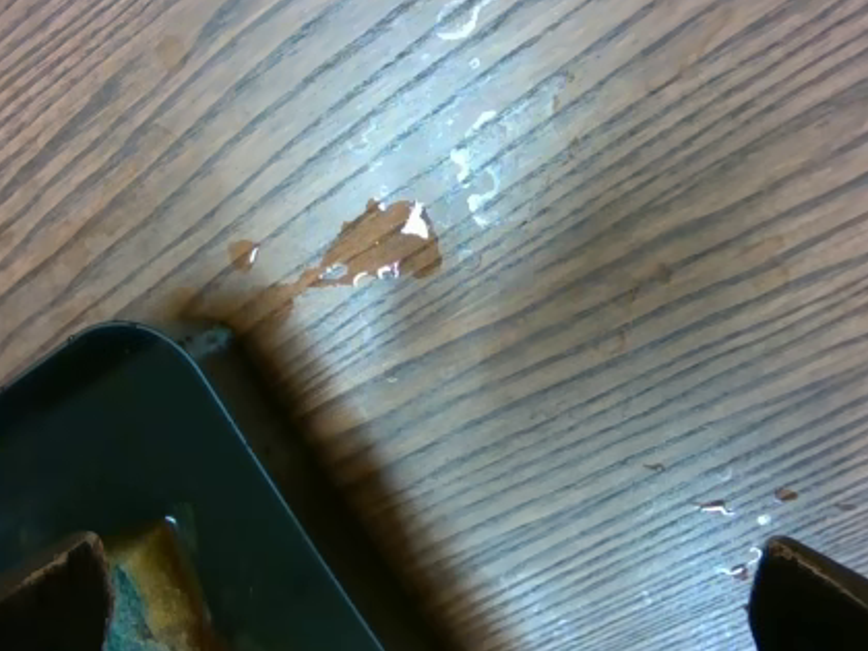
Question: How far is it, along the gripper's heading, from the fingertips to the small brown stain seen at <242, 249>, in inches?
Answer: Approx. 5.2 inches

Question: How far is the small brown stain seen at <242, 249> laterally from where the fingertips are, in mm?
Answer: Left 60 millimeters

